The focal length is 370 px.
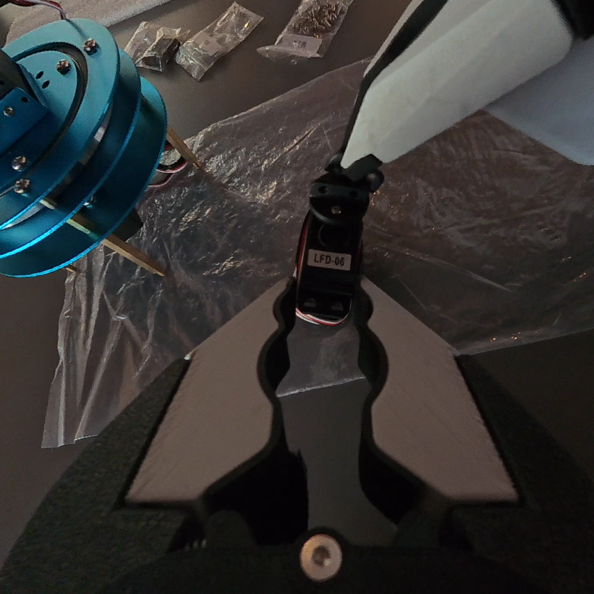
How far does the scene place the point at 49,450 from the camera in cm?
19.8

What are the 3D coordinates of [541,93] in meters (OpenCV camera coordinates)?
(0.056, -0.046, 0.082)

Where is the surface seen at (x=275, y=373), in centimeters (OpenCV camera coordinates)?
(-0.5, 2.2, 10.2)

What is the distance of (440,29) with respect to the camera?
0.256ft

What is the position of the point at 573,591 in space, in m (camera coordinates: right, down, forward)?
(0.039, 0.041, 0.046)

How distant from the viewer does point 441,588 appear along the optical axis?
4.5 cm

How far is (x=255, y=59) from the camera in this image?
256 millimetres

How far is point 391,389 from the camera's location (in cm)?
8.2

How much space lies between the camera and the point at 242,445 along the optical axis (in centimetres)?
7.1

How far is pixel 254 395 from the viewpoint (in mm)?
83

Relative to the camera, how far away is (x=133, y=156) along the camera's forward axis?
0.569 ft

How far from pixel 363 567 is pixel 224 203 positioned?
0.197 metres

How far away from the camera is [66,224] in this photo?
17.3 cm
